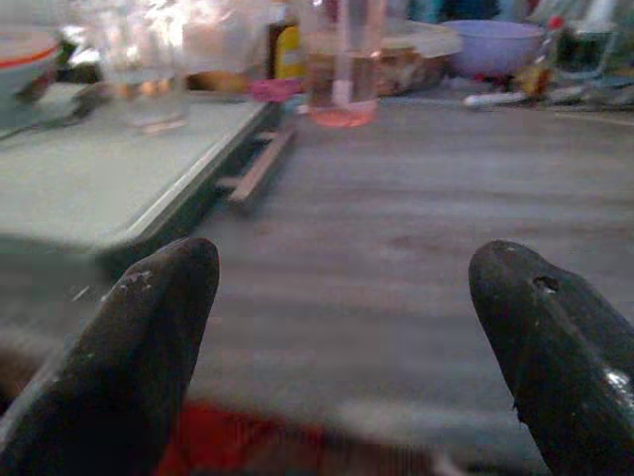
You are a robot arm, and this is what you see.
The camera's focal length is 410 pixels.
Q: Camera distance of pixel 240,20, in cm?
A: 42.4 cm
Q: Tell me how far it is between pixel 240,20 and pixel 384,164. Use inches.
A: 9.2 in
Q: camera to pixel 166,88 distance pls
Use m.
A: 0.330 m
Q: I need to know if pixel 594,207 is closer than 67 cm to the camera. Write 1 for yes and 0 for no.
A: 1
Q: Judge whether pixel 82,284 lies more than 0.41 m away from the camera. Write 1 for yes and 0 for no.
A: 0
